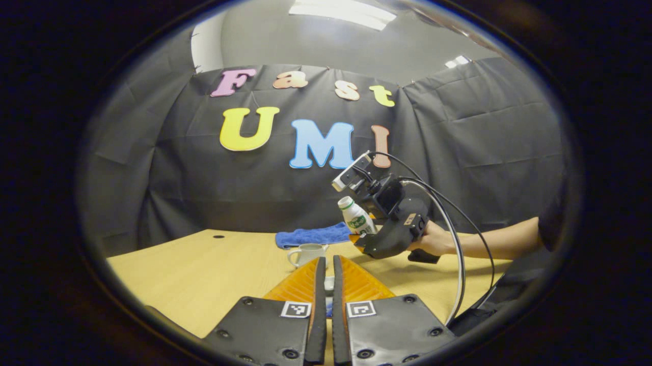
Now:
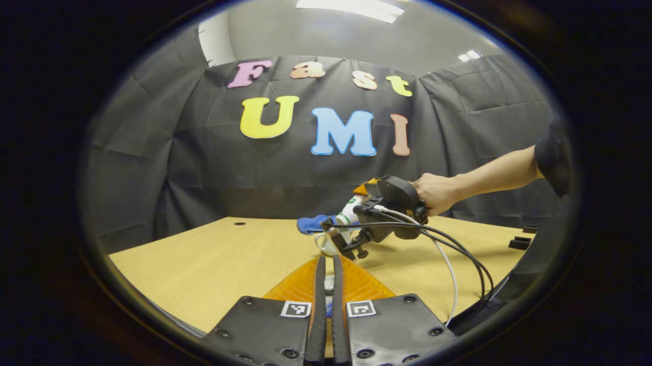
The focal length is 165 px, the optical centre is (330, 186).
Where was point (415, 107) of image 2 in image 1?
[397, 117]
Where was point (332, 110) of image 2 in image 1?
[312, 121]
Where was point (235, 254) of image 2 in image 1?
[212, 269]
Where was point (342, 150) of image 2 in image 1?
[321, 163]
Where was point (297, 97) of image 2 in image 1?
[278, 109]
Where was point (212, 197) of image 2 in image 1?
[191, 210]
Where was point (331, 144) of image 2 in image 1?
[310, 157]
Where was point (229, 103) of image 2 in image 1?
[210, 113]
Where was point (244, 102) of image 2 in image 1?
[225, 113]
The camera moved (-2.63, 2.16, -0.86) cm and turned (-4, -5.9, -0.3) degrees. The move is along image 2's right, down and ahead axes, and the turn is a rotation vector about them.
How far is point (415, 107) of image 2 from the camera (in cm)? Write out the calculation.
Match in image 1: (397, 117)
Lens distortion: too large to triangulate
Estimated depth ~ 99.7 cm
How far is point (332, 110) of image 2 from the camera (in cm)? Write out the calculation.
Match in image 1: (312, 121)
Lens distortion: too large to triangulate
Estimated depth ~ 88.1 cm
